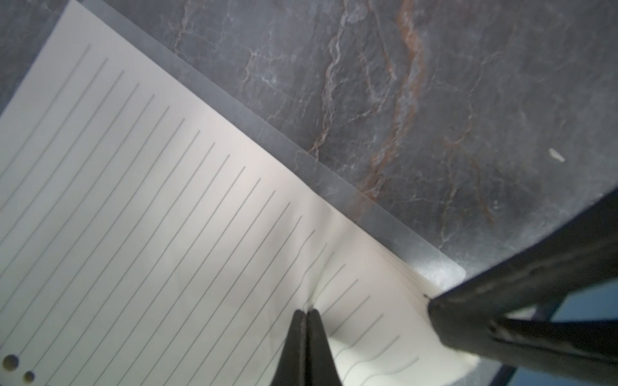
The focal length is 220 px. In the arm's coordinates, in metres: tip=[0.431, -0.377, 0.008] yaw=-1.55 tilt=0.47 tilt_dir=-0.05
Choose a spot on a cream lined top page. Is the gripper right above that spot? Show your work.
Cream lined top page: at (170, 244)
Going straight down, the gripper lands at: (306, 312)
Gap right in the picture: about -0.060 m
Gap up in the picture: about 0.029 m
Picture right, in the arm's axes = (cos(yaw), sin(yaw)) = (cos(-1.55), sin(-1.55)) = (0.021, -1.000)
Picture up, in the arm's axes = (-sin(yaw), cos(yaw)) = (1.000, 0.021)
Move = gap right * picture right + gap up * picture up = -0.060 * (0.021, -1.000) + 0.029 * (1.000, 0.021) = (0.028, 0.061) m
Goal = tip + move = (0.431, -0.377) + (0.028, 0.061) = (0.459, -0.316) m
Length of the move = sqrt(0.028^2 + 0.061^2) = 0.067 m
Lined up (within 0.02 m)? 0.067 >= 0.02, so no
